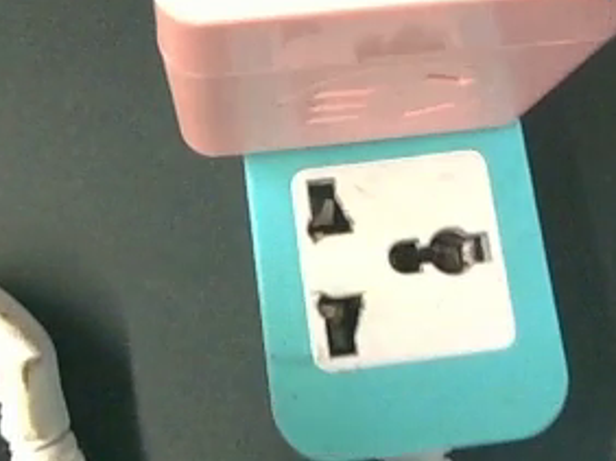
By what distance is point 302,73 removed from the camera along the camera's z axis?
103 mm

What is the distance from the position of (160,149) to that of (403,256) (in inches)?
2.36

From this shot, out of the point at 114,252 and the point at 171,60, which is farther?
the point at 114,252

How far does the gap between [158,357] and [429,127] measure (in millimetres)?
72

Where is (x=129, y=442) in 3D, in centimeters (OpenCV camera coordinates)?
(-3.4, 4.0, 16.9)

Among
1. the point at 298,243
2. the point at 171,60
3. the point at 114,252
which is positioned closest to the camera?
the point at 171,60

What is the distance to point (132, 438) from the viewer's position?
16.9cm

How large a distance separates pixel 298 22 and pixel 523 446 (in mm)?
112

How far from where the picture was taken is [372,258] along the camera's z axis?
144 mm

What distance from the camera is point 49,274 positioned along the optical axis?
0.172 metres

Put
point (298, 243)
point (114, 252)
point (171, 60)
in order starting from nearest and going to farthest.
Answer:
point (171, 60), point (298, 243), point (114, 252)

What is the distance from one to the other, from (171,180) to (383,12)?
96 mm

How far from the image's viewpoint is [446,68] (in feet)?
0.359

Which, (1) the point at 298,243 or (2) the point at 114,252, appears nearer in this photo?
(1) the point at 298,243

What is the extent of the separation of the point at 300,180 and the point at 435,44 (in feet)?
0.166

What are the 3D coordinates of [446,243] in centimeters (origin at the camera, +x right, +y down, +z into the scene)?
(2.3, 0.2, 14.5)

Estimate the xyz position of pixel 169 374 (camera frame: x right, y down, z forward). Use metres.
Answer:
(-0.027, 0.028, 0.170)

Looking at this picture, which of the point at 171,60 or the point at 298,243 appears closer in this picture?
the point at 171,60

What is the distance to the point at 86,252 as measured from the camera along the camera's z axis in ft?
0.568

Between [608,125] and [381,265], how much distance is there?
0.067m

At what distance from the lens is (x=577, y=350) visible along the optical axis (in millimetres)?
173

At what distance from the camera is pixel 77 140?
0.577 ft

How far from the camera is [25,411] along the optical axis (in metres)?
0.146
